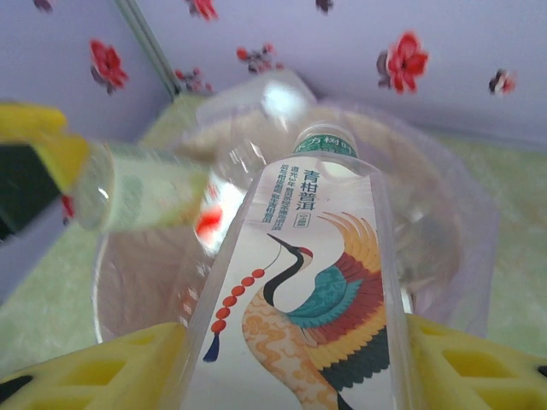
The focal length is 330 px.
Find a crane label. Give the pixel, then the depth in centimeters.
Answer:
(299, 282), 8.4 centimeters

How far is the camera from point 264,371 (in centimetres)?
6.7

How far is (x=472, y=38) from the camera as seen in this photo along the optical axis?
0.496 m

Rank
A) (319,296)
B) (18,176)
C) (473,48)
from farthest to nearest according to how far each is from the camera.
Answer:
(473,48)
(18,176)
(319,296)

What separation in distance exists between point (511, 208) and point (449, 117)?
0.674ft

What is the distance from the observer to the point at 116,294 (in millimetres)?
252

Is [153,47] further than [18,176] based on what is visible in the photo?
Yes

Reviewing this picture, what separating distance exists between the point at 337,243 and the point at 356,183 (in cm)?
3.3

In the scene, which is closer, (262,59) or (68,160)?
(68,160)

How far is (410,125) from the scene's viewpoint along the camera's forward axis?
65.8 centimetres

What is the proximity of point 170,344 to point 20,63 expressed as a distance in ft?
2.508

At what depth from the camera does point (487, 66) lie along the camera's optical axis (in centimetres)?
51.6

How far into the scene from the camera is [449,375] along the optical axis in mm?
60

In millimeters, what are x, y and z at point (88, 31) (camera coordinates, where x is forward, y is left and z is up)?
(700, 399, 371)

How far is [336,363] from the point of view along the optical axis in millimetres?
67

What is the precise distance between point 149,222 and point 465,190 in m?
0.217

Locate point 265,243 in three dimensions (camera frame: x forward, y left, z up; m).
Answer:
(0.096, 0.003, -0.011)

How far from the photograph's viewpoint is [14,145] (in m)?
0.180
